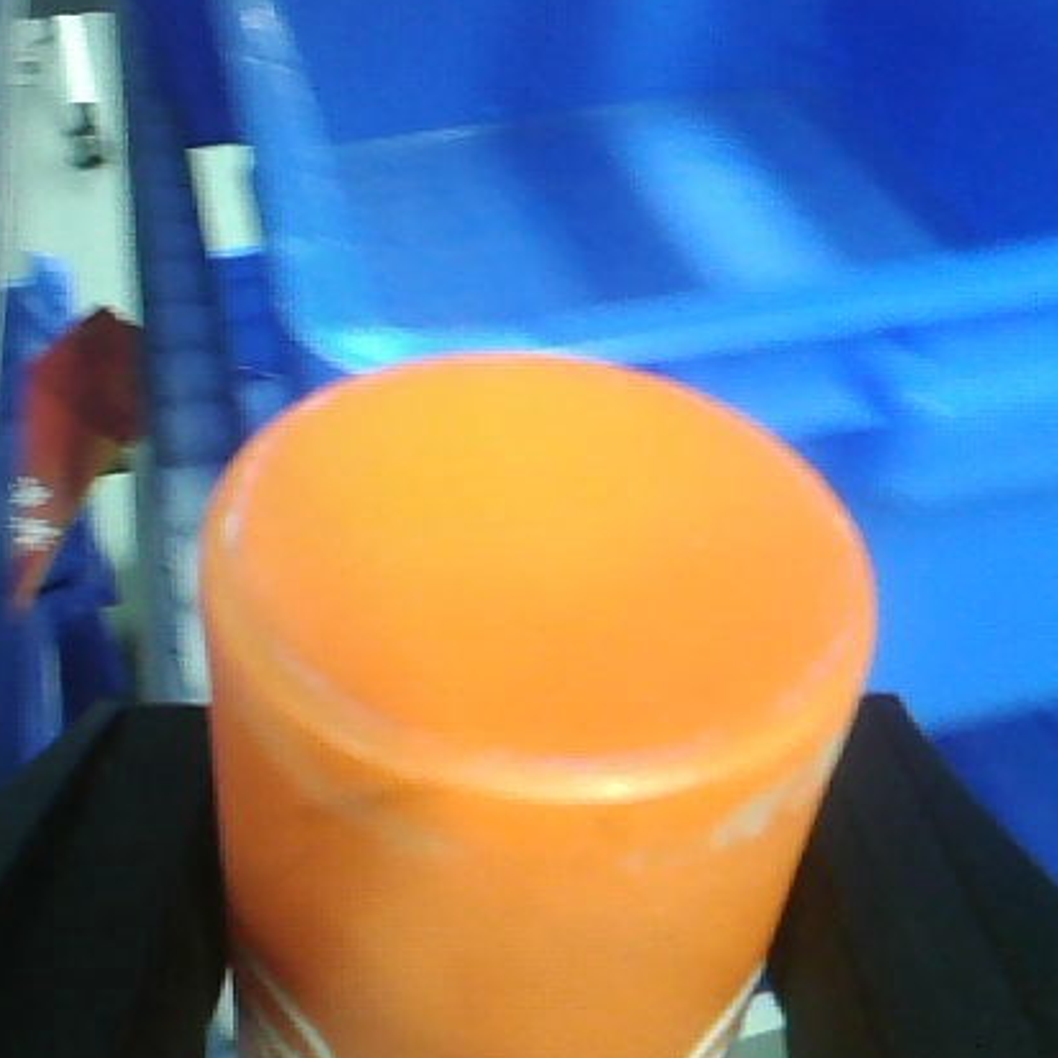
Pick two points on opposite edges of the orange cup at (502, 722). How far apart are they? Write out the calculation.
Physical size: about 4.1 cm
Edges: (213, 722), (851, 722)
Apparent size = 851 - 213 = 638 px
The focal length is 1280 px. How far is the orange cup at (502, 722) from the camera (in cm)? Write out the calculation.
Distance = focal length * physical size / apparent size = 1280 * 4.1 / 638 = 8.2 cm
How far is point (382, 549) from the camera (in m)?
0.09
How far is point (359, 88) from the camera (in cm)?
60.7
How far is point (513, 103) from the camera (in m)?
0.63
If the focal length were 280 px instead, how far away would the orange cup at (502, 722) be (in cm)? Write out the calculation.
Distance = focal length * physical size / apparent size = 280 * 4.1 / 638 = 1.8 cm
